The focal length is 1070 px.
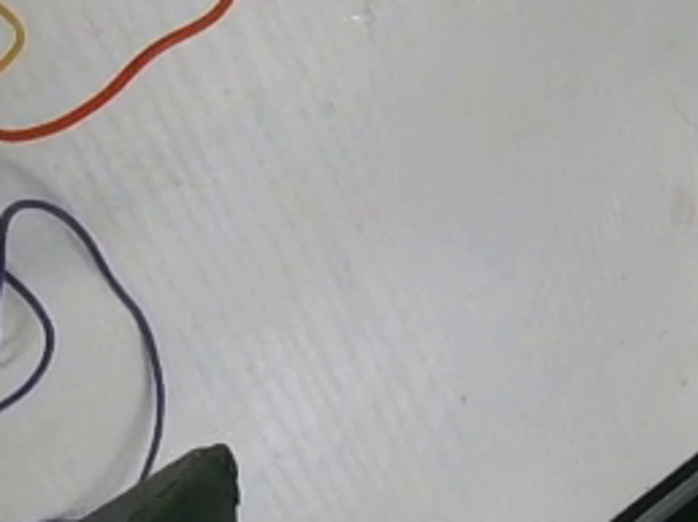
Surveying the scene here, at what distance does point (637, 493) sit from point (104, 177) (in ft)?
0.808

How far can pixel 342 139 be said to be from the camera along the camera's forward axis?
0.879 feet

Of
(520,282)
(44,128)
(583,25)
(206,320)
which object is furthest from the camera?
(520,282)

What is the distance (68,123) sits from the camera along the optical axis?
0.234m

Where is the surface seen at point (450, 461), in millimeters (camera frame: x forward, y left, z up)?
(334, -32, -64)

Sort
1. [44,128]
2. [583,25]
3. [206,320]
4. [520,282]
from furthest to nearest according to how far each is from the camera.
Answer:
[520,282] > [583,25] > [206,320] > [44,128]

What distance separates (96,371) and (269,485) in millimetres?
66

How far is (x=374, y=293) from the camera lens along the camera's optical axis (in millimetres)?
292

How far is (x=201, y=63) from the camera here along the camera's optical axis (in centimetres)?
24.3

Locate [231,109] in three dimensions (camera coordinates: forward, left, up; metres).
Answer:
(0.250, 0.026, 0.034)

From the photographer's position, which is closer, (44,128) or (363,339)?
(44,128)

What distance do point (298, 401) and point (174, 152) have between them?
0.268ft

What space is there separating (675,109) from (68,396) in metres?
0.193

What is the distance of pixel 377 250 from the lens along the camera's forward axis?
28.6 cm

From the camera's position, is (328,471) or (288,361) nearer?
(288,361)

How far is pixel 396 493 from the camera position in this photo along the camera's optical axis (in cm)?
32.7

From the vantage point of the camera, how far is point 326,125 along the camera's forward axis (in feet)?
0.864

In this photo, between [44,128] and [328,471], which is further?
[328,471]

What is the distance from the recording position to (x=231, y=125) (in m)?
0.252

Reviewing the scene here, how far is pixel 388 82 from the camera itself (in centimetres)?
26.8

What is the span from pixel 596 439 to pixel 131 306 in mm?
184

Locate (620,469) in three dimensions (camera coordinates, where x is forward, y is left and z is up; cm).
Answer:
(38.1, -10.1, -7.7)
